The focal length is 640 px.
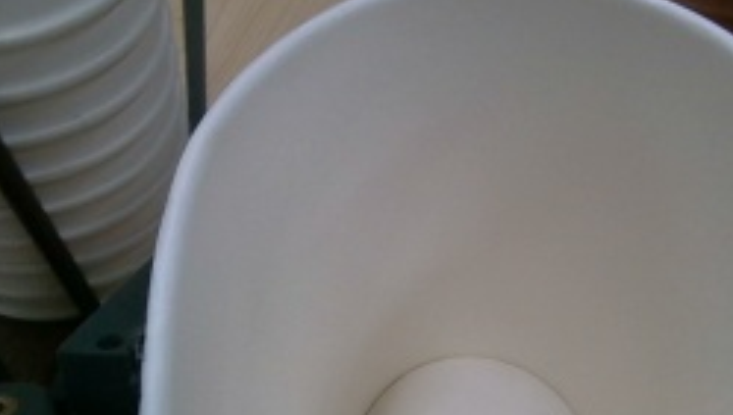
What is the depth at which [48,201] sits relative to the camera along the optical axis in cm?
17.7

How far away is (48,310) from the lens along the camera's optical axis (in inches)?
8.50

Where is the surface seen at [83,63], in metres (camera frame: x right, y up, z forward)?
(-0.065, 0.033, 0.156)

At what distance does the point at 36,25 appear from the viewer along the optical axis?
14.3 centimetres

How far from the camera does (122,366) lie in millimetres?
68

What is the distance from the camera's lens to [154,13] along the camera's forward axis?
6.79 inches

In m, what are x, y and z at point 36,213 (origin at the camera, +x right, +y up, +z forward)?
(-0.084, -0.002, 0.170)

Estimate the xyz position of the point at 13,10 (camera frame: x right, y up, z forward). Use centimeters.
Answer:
(-7.1, 4.0, 13.9)

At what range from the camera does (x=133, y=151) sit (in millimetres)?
186

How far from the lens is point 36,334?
0.218 meters

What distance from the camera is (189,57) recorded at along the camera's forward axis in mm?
212

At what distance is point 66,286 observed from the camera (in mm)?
198
